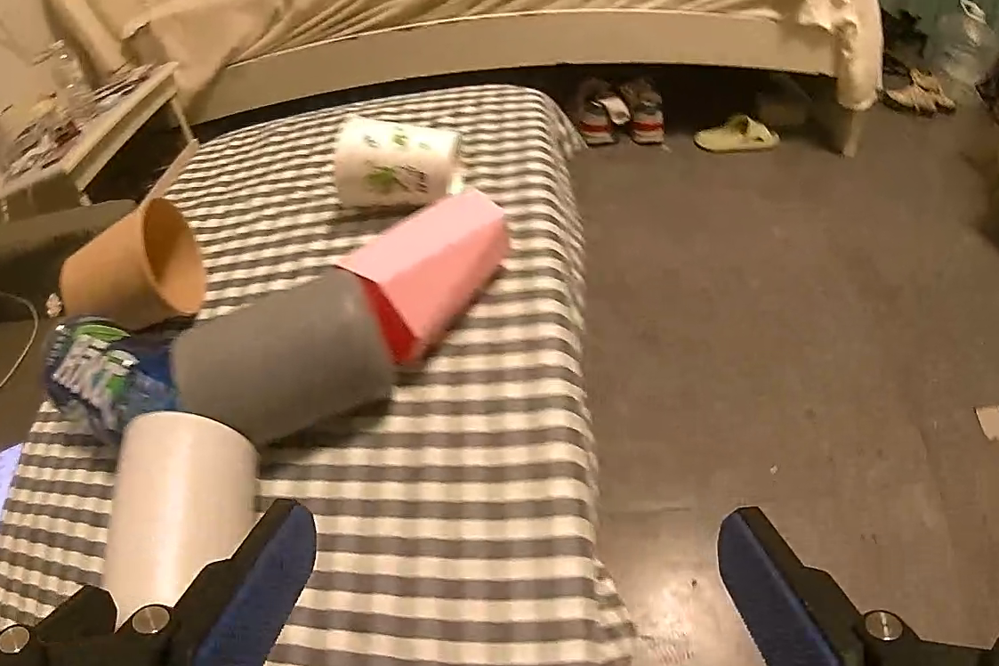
Measured horizontally, which side edge of the photo is a longer distance from the brown paper cup: left or right?
a: right
b: left
=> a
Which side of the frame, left or right, holds the brown paper cup?
a: left
b: right
=> a
